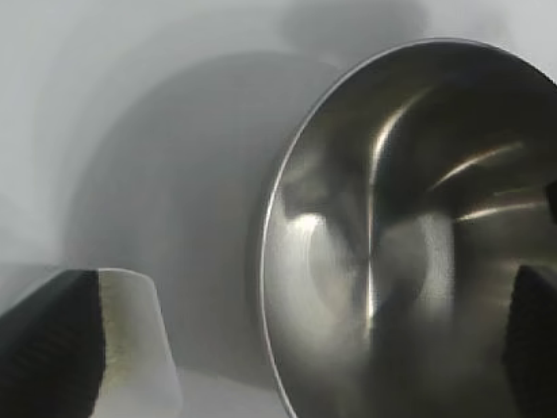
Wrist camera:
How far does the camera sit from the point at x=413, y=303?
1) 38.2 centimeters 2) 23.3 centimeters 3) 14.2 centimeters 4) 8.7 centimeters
1)
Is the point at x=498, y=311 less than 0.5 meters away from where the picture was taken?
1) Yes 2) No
1)
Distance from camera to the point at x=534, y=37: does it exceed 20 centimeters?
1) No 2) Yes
2)
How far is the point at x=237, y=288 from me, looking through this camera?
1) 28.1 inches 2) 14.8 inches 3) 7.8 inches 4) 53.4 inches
2)
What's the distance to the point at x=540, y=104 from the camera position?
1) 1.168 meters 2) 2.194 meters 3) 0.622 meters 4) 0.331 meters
4)
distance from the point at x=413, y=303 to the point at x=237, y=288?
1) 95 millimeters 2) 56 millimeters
1)
